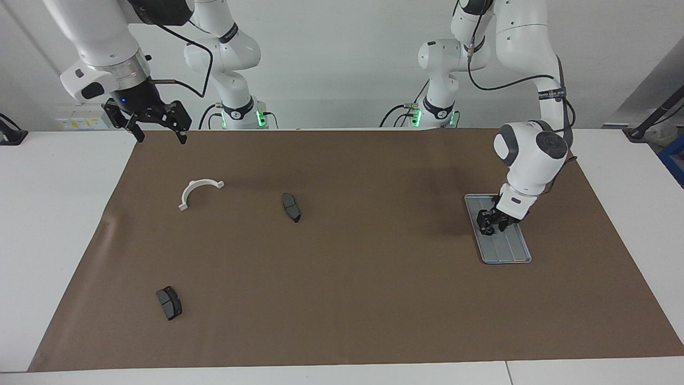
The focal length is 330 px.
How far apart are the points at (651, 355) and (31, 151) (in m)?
1.969
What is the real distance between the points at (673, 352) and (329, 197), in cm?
97.8
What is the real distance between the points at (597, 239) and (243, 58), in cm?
126.2
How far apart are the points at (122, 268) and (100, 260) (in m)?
0.072
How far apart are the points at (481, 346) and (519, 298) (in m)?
0.178
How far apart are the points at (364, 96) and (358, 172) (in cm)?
92.1
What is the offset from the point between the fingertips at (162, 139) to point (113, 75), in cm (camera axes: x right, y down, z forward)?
2.3, -7.3, -18.8
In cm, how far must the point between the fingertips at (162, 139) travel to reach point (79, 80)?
20.8
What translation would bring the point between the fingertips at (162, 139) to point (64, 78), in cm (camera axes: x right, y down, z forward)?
-5.2, -6.7, -19.0
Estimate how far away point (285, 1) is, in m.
1.455
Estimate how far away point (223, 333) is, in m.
0.817
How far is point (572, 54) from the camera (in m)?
1.734
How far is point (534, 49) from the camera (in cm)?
73.9
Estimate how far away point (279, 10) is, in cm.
148.9
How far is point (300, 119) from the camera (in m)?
2.020
